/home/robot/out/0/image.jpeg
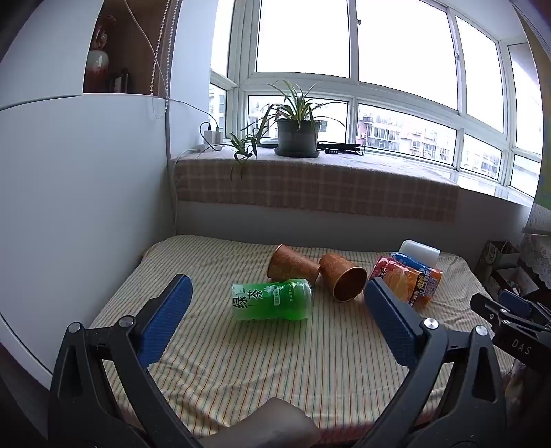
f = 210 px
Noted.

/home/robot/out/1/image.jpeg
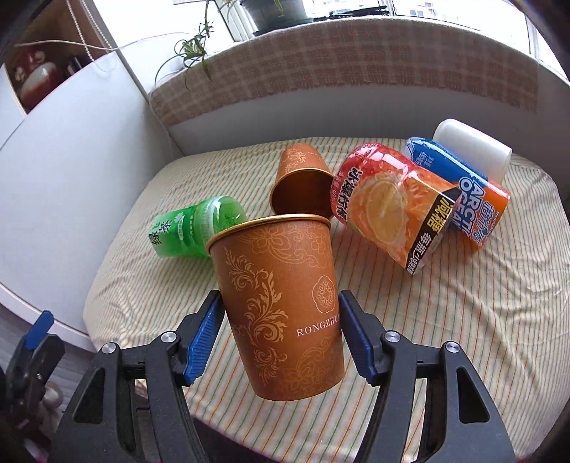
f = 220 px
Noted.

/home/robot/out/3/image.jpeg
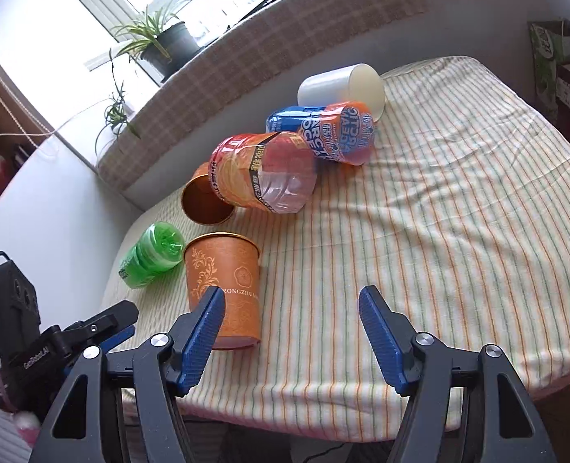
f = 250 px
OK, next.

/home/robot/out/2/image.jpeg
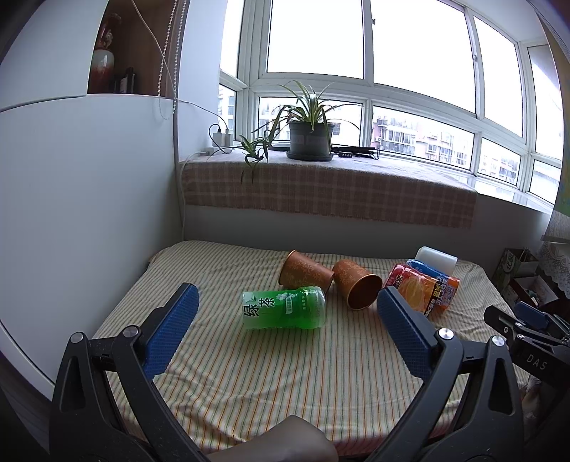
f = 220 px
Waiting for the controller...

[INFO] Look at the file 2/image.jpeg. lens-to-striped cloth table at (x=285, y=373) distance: 24 cm
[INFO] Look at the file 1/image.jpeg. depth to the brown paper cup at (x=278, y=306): 9 cm
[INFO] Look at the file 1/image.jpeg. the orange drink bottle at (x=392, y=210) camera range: 14 cm
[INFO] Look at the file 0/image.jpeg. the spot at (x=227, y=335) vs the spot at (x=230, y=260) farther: the spot at (x=230, y=260)
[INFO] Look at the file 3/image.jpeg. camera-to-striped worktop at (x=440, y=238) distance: 15 cm
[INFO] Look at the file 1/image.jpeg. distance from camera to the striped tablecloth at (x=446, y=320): 14 cm
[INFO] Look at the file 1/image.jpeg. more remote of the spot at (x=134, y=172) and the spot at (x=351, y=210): the spot at (x=134, y=172)
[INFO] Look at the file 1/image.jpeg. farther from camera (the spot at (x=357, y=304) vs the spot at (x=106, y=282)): the spot at (x=106, y=282)
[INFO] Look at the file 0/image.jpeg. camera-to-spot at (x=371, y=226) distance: 58 cm
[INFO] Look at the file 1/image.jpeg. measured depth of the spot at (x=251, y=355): 9 cm
